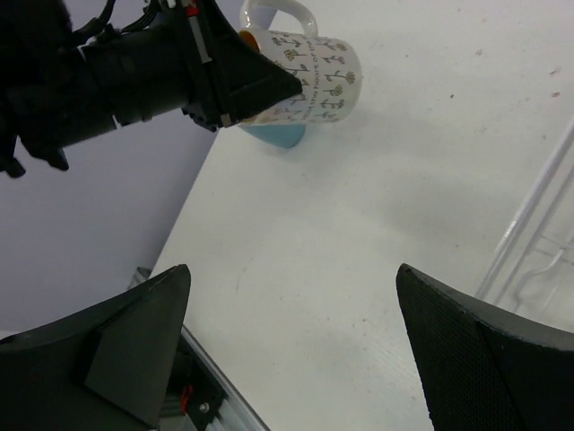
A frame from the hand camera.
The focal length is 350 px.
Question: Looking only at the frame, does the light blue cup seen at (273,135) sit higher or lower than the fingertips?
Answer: higher

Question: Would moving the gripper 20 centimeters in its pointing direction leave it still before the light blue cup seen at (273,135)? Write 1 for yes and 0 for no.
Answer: 1

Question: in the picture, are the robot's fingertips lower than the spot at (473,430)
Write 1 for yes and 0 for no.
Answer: 0

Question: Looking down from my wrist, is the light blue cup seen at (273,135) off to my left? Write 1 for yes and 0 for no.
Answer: 1

